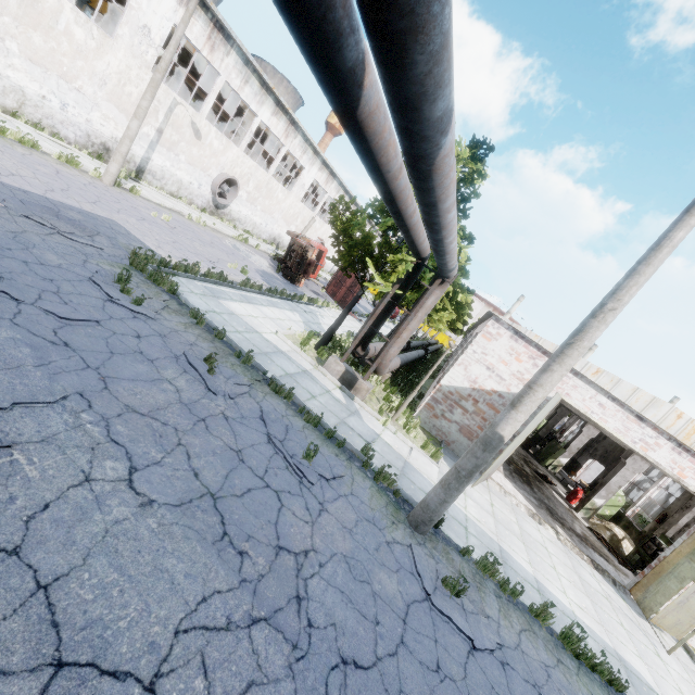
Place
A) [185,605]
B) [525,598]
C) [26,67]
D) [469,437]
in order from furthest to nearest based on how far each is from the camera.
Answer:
1. [26,67]
2. [469,437]
3. [525,598]
4. [185,605]

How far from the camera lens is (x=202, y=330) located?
8.80m

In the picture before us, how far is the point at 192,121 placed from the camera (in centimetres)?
2156

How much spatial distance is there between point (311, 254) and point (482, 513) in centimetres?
1843

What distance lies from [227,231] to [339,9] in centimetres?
2547

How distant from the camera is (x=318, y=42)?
2965mm

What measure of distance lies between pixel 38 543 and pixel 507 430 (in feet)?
21.6

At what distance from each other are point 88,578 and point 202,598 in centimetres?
106

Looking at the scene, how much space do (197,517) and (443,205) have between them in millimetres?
5301

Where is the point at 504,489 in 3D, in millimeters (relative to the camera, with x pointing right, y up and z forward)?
(5786, -5225, 12812)

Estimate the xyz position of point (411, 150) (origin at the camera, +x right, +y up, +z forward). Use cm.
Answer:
(65, 203, 358)

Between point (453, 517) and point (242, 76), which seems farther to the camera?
point (242, 76)

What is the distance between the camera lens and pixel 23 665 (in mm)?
2434

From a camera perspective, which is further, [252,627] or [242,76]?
[242,76]

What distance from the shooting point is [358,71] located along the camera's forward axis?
3408 millimetres

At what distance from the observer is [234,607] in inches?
142

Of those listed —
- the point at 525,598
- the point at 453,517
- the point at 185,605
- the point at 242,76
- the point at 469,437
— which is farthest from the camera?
the point at 242,76

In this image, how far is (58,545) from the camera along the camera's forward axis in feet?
10.3

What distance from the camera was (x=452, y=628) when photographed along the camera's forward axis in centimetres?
530

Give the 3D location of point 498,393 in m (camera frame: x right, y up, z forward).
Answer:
(5.57, -1.70, 12.77)

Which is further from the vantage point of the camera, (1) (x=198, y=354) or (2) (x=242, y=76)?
(2) (x=242, y=76)

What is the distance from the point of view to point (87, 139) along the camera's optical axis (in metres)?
17.9

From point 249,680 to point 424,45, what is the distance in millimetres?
5279
